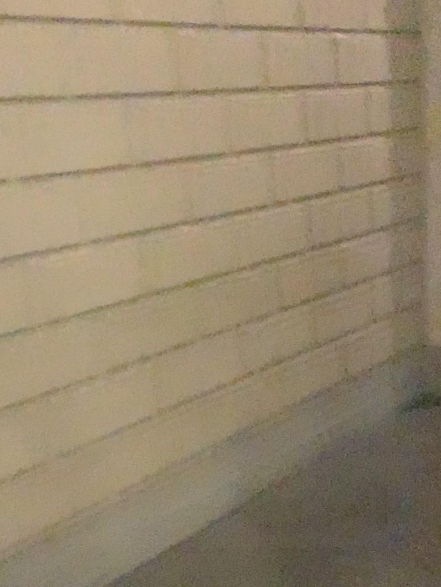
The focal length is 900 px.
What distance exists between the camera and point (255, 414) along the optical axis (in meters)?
4.84

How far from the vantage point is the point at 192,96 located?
4249 mm

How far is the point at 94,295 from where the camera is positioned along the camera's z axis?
3.81m

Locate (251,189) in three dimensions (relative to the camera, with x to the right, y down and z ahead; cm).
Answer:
(16, -53, 467)

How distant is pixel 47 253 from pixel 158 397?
971 mm

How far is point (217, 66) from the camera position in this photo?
4398 mm

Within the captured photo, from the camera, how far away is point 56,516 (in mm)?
3710

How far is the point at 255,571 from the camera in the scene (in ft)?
12.5

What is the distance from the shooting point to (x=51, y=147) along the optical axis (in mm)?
3567

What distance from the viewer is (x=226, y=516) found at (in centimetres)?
436

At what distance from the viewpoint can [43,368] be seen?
3.60m

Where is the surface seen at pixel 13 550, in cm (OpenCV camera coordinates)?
(-83, 103, 353)

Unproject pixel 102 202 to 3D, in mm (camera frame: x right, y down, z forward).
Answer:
(-491, -378, 3811)
